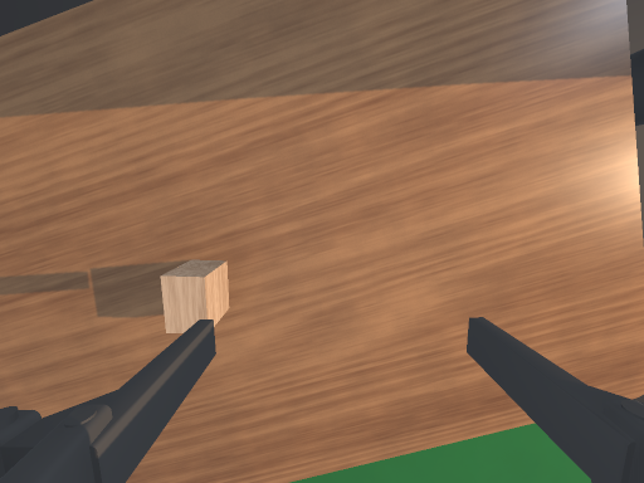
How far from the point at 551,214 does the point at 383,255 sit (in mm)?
141

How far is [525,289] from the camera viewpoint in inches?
8.80

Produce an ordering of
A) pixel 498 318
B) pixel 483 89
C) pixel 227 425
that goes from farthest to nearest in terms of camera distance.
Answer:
1. pixel 227 425
2. pixel 498 318
3. pixel 483 89

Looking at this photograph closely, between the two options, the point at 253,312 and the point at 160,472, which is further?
the point at 160,472

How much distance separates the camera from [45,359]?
0.786ft

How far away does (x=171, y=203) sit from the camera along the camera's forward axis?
0.211 m

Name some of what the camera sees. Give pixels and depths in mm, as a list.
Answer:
- block (194, 293): 181 mm

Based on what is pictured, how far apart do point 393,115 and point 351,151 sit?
0.135ft

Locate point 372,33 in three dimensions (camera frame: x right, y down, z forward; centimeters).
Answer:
(3.7, -15.1, 18.6)

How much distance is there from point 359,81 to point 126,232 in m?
0.224

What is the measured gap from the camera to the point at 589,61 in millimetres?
189

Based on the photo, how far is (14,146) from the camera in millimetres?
203

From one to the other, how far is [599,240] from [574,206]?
0.126ft

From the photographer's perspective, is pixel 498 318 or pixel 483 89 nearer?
pixel 483 89

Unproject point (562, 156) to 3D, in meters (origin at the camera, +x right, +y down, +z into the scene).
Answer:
(0.189, -0.067, 0.202)

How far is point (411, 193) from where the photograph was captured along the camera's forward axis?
208 millimetres

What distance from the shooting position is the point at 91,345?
23.6 cm

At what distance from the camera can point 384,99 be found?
0.195m
